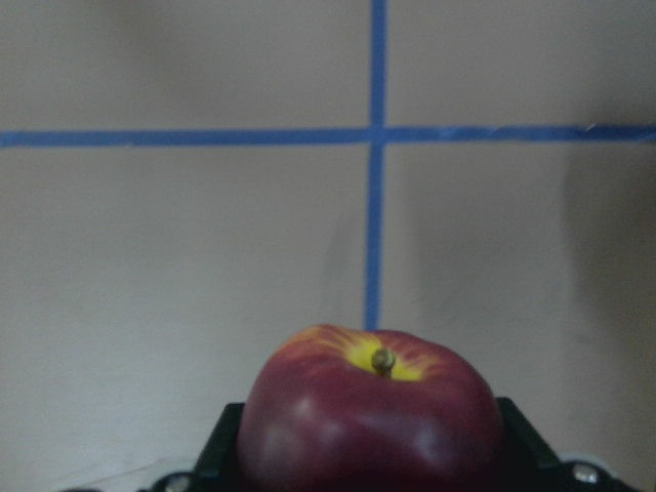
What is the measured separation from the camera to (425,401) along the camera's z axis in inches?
4.99

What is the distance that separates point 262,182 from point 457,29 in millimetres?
149

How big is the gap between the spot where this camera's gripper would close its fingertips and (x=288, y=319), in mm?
135

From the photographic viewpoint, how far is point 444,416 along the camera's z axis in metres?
0.12

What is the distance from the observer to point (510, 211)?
288mm

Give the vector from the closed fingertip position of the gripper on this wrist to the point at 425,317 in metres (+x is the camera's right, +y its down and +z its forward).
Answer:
(0.046, -0.014, 0.129)

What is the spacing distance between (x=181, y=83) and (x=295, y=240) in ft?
0.38

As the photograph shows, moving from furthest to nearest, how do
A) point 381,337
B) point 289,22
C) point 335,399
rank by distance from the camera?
point 289,22
point 381,337
point 335,399

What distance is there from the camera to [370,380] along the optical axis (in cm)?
13.1

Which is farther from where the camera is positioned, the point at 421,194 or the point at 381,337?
the point at 421,194

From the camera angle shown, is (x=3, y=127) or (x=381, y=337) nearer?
(x=381, y=337)

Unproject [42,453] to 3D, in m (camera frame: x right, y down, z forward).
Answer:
(-0.177, 0.128, 0.291)

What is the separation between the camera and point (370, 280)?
28.9 cm

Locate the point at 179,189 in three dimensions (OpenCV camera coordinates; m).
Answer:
(-0.091, -0.035, 0.289)

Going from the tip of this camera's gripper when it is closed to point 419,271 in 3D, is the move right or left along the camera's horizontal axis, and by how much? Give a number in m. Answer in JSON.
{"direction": "right", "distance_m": 0.042}

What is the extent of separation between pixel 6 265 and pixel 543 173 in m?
0.33

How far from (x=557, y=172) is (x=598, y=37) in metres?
0.09

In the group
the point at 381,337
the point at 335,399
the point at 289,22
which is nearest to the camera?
the point at 335,399

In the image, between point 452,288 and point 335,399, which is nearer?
point 335,399

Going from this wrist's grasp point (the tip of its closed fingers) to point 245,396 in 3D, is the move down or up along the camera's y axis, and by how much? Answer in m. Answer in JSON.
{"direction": "down", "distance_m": 0.034}

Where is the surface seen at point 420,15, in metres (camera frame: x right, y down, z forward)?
(0.055, -0.139, 0.287)

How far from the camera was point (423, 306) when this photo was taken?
28.9cm

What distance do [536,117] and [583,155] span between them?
0.04 m

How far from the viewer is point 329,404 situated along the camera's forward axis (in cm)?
12.5

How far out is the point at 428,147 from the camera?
0.945 ft

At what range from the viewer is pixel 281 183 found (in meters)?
0.29

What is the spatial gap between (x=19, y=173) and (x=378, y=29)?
23.5 centimetres
